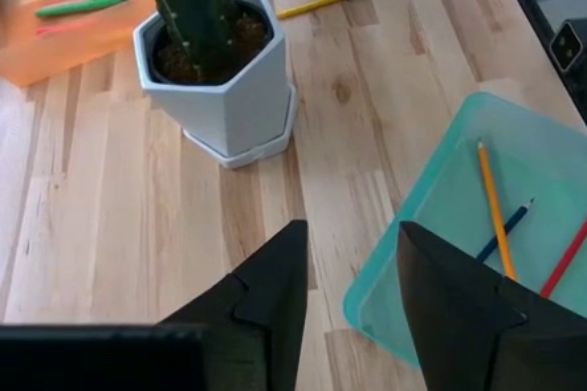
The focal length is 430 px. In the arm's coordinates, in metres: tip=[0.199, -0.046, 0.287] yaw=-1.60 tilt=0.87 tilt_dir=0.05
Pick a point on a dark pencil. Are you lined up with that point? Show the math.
Dark pencil: at (517, 218)
Going straight down, the gripper lands at: (367, 363)
Gap right in the image: about 0.154 m
Gap up in the image: about 0.129 m
Image right, in the arm's axes = (cos(yaw), sin(yaw)) = (cos(-1.60), sin(-1.60)) = (-0.029, -1.000)
Image up, in the arm's axes = (-sin(yaw), cos(yaw)) = (1.000, -0.029)
Move = gap right * image right + gap up * image up = 0.154 * (-0.029, -1.000) + 0.129 * (1.000, -0.029) = (0.125, -0.158) m
Target = tip + move = (0.199, -0.046) + (0.125, -0.158) = (0.324, -0.204) m
Distance to move = sqrt(0.125^2 + (-0.158)^2) = 0.201 m
Lined up (within 0.02 m)? 0.201 >= 0.02, so no
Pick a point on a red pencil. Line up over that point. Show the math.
Red pencil: at (573, 249)
Going straight down, the gripper lands at: (367, 363)
Gap right in the image: about 0.198 m
Gap up in the image: about 0.095 m
Image right, in the arm's axes = (cos(yaw), sin(yaw)) = (cos(-1.60), sin(-1.60)) = (-0.029, -1.000)
Image up, in the arm's axes = (-sin(yaw), cos(yaw)) = (1.000, -0.029)
Move = gap right * image right + gap up * image up = 0.198 * (-0.029, -1.000) + 0.095 * (1.000, -0.029) = (0.089, -0.201) m
Target = tip + move = (0.199, -0.046) + (0.089, -0.201) = (0.288, -0.247) m
Distance to move = sqrt(0.089^2 + (-0.201)^2) = 0.220 m
Lined up before moving (within 0.02 m)? 0.220 >= 0.02, so no
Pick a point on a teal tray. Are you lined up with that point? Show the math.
Teal tray: at (554, 166)
Going straight down, the gripper lands at: (367, 363)
Gap right in the image: about 0.201 m
Gap up in the image: about 0.181 m
Image right, in the arm's axes = (cos(yaw), sin(yaw)) = (cos(-1.60), sin(-1.60)) = (-0.029, -1.000)
Image up, in the arm's axes = (-sin(yaw), cos(yaw)) = (1.000, -0.029)
Move = gap right * image right + gap up * image up = 0.201 * (-0.029, -1.000) + 0.181 * (1.000, -0.029) = (0.175, -0.206) m
Target = tip + move = (0.199, -0.046) + (0.175, -0.206) = (0.374, -0.252) m
Distance to move = sqrt(0.175^2 + (-0.206)^2) = 0.270 m
Lined up (within 0.02 m)? 0.270 >= 0.02, so no
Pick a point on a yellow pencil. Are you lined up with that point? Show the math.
Yellow pencil: at (481, 149)
Going straight down, the gripper lands at: (367, 363)
Gap right in the image: about 0.133 m
Gap up in the image: about 0.209 m
Image right, in the arm's axes = (cos(yaw), sin(yaw)) = (cos(-1.60), sin(-1.60)) = (-0.029, -1.000)
Image up, in the arm's axes = (-sin(yaw), cos(yaw)) = (1.000, -0.029)
Move = gap right * image right + gap up * image up = 0.133 * (-0.029, -1.000) + 0.209 * (1.000, -0.029) = (0.205, -0.139) m
Target = tip + move = (0.199, -0.046) + (0.205, -0.139) = (0.404, -0.185) m
Distance to move = sqrt(0.205^2 + (-0.139)^2) = 0.248 m
Lined up (within 0.02 m)? 0.248 >= 0.02, so no
